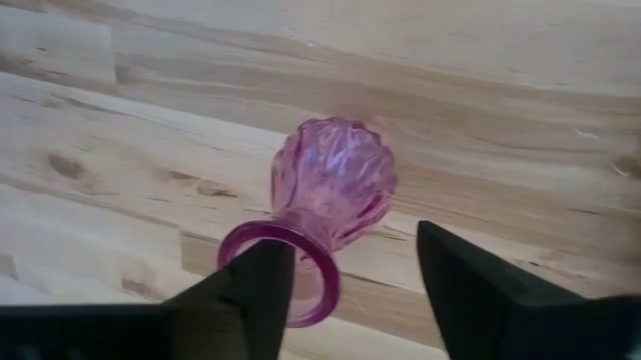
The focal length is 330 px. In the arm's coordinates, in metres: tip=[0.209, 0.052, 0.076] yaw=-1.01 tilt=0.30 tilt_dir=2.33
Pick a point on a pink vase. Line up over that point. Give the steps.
Pink vase: at (333, 165)
Spot straight below the gripper: (369, 208)
Gap right in the picture: about -0.016 m
Gap up in the picture: about 0.015 m
Picture right, in the arm's axes = (cos(yaw), sin(yaw)) = (cos(-1.01), sin(-1.01)) = (0.532, -0.847)
Picture up, in the arm's axes = (-sin(yaw), cos(yaw)) = (0.847, 0.532)
Move = gap right * picture right + gap up * picture up = -0.016 * (0.532, -0.847) + 0.015 * (0.847, 0.532) = (0.004, 0.022) m
New position = tip + move = (0.209, 0.052) + (0.004, 0.022) = (0.213, 0.074) m
Distance to move = sqrt(0.004^2 + 0.022^2) = 0.022 m
Lined up to begin with (within 0.02 m)? 0.022 >= 0.02, so no
